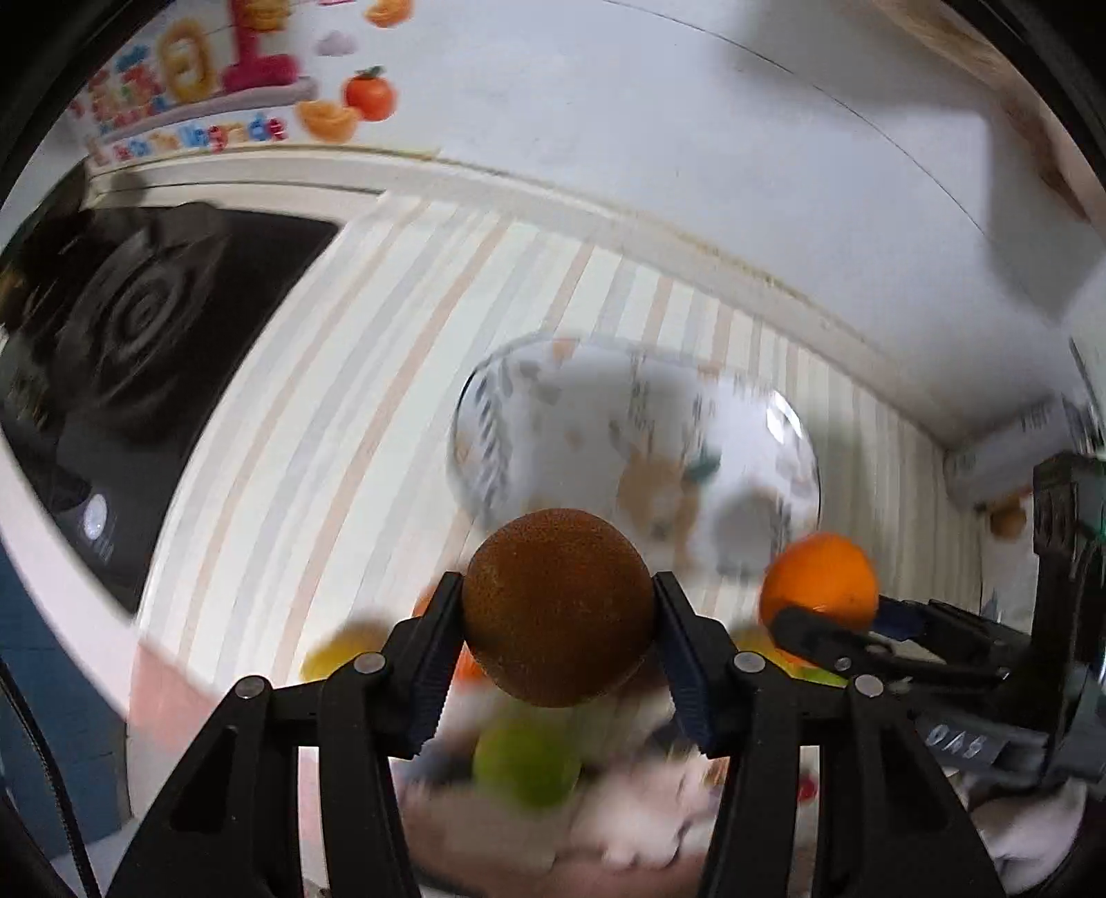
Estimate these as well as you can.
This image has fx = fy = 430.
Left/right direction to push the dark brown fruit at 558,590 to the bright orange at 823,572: right.
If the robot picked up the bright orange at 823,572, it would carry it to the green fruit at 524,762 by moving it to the left in the frame.
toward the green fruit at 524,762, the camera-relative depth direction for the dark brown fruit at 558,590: farther
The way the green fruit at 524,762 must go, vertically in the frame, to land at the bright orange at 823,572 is up.
